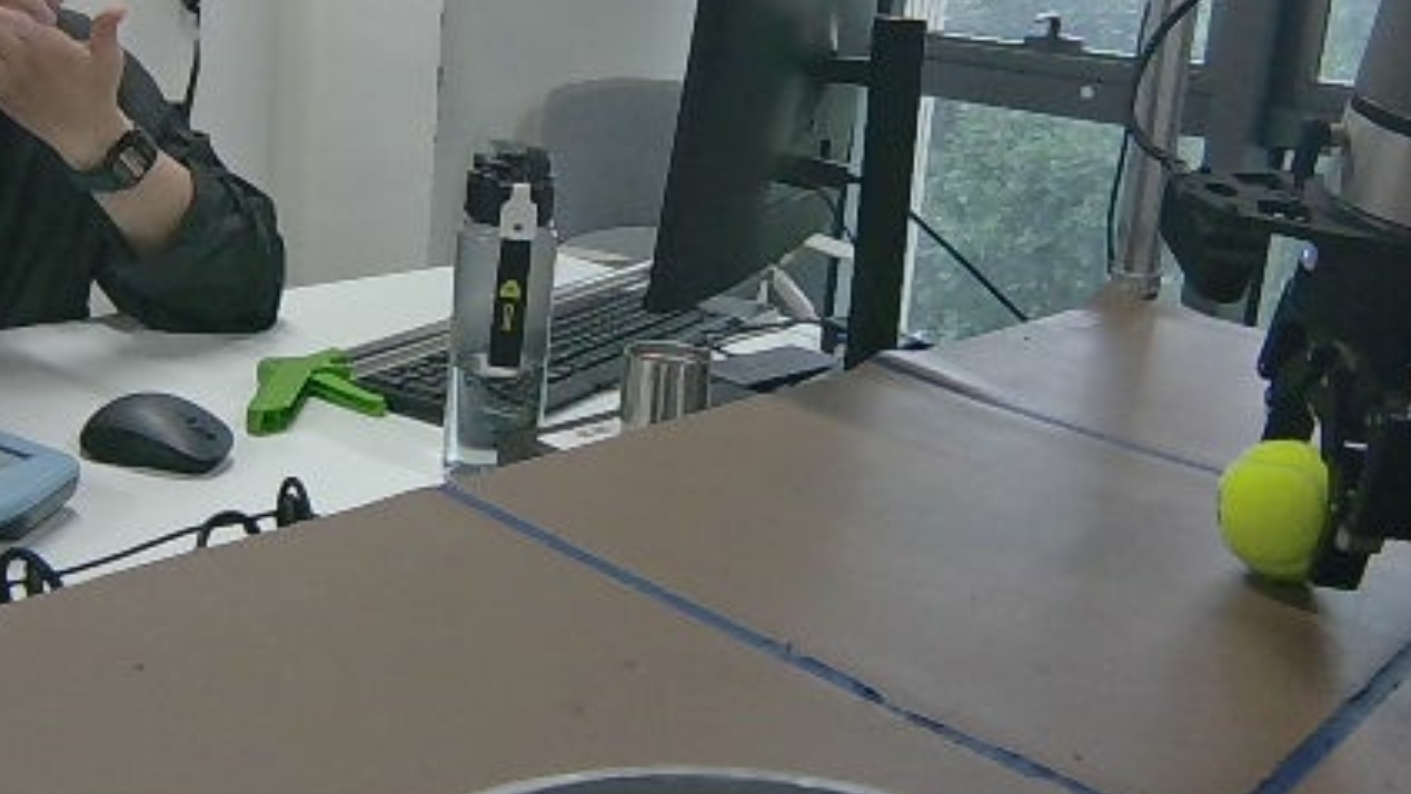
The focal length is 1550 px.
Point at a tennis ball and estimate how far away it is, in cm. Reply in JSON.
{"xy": [1272, 495], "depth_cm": 73.6}
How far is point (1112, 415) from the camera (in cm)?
101.8
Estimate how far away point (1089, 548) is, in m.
0.783
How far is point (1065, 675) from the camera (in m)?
0.643
